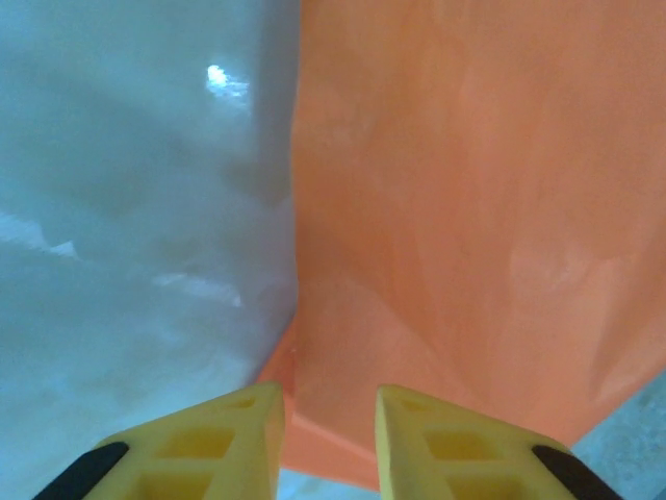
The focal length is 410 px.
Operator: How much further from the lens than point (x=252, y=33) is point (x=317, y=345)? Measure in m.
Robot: The gap is 0.052 m.
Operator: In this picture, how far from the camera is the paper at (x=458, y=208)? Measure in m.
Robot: Looks like 0.140 m.
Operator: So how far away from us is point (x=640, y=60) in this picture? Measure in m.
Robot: It's roughly 0.137 m from the lens.
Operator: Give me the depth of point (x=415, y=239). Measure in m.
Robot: Around 0.138 m.
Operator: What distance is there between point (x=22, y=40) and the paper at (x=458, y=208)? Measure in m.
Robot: roughly 0.123 m
